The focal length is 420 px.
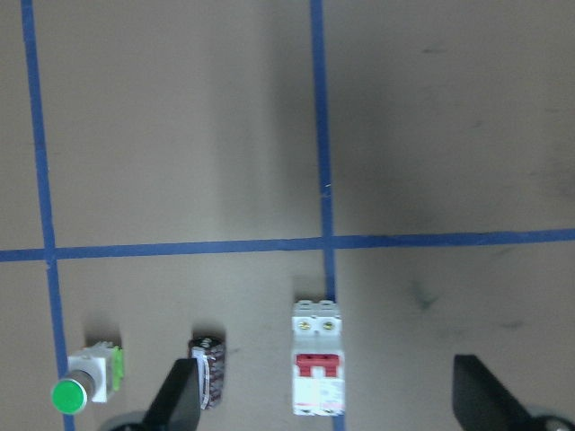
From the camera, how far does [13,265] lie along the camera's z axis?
36.2 centimetres

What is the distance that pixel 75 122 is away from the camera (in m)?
0.35

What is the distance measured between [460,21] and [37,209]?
39.0 centimetres

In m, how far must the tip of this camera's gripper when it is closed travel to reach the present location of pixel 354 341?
0.21

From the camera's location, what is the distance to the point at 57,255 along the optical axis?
36.1 cm

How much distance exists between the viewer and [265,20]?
0.34 meters

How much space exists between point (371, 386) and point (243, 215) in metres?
0.19

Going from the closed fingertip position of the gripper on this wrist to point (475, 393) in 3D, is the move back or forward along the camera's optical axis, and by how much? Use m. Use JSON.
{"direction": "back", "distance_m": 0.033}

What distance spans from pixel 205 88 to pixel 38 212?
180mm

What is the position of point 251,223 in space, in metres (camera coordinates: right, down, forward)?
(-0.034, 0.007, 0.355)

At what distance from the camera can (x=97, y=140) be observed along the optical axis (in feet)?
1.16

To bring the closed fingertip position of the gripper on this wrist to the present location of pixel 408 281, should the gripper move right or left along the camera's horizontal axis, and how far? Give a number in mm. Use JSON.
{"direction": "right", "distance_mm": 88}

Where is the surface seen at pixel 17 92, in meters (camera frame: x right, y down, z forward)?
(-0.232, -0.104, 0.351)

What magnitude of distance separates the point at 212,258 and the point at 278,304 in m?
0.07

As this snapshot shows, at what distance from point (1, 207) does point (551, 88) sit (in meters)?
0.48

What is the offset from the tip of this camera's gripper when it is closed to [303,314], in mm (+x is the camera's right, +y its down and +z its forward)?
(-3, 20, 165)

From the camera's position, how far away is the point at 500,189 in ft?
1.14

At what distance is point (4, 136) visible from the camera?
1.161 ft

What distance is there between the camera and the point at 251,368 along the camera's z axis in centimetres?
36.5

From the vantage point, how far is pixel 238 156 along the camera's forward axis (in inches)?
13.80

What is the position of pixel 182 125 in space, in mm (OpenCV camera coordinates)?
(-91, -75, 350)

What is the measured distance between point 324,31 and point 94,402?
0.38 metres
